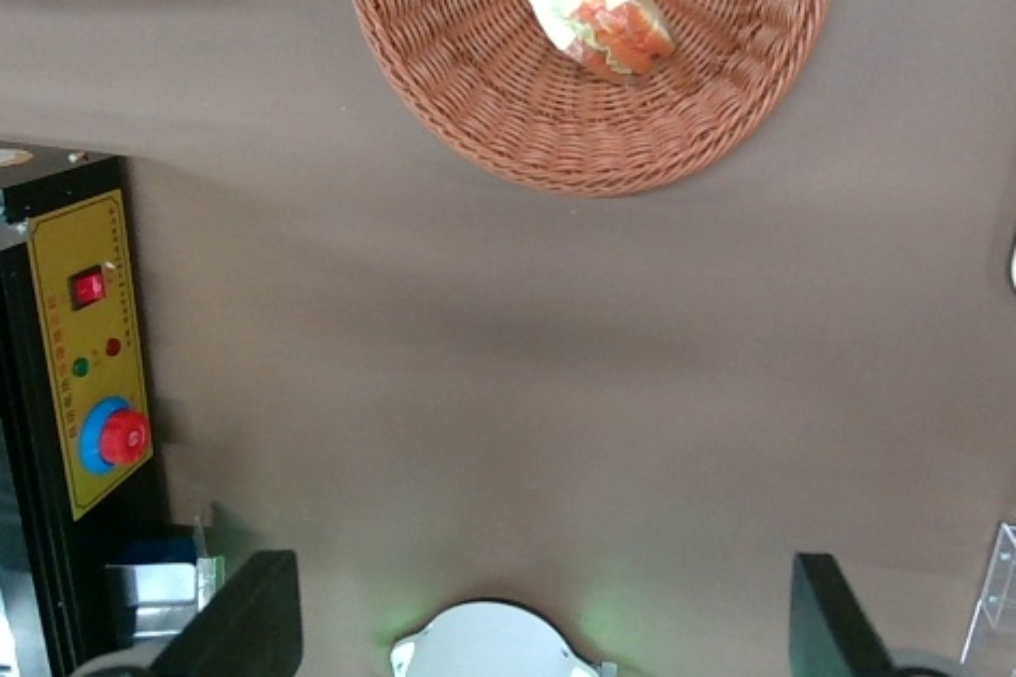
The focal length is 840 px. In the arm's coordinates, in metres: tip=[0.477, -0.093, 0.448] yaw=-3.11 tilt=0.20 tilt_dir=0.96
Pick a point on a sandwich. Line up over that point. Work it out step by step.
Sandwich: at (596, 16)
Going straight down, the gripper lands at: (663, 184)
Gap right in the picture ≈ -0.031 m
Gap up in the picture ≈ 0.102 m
Picture right, in the arm's axes = (cos(yaw), sin(yaw)) = (cos(-3.11), sin(-3.11)) = (-1.000, -0.032)
Picture up, in the arm's axes = (-sin(yaw), cos(yaw)) = (0.032, -1.000)
Move = gap right · picture right + gap up · picture up = -0.031 · (-1.000, -0.032) + 0.102 · (0.032, -1.000) = (0.034, -0.101) m
New position = tip + move = (0.477, -0.093) + (0.034, -0.101) = (0.511, -0.194) m
Length of the move = √(0.034² + (-0.101)²) = 0.107 m
Lined up to begin with (within 0.02 m)? 0.107 ≥ 0.02, so no
